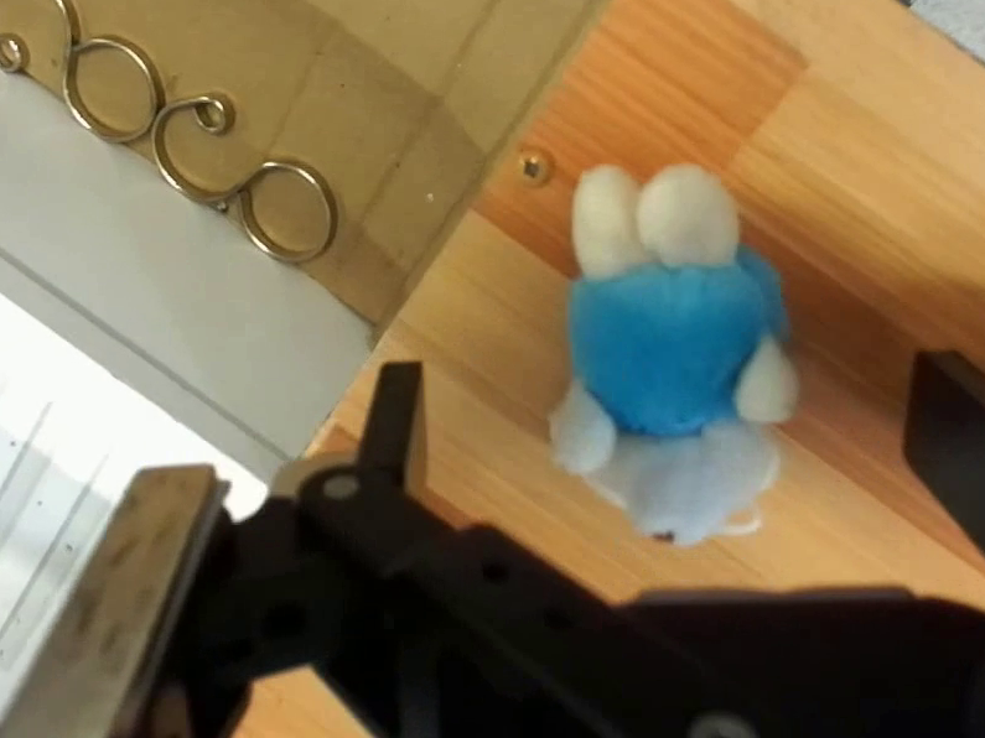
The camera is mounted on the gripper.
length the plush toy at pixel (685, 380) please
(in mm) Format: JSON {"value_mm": 74}
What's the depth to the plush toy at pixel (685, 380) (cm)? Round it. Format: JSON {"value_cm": 17}
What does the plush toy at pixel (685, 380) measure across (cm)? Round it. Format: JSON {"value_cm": 4}
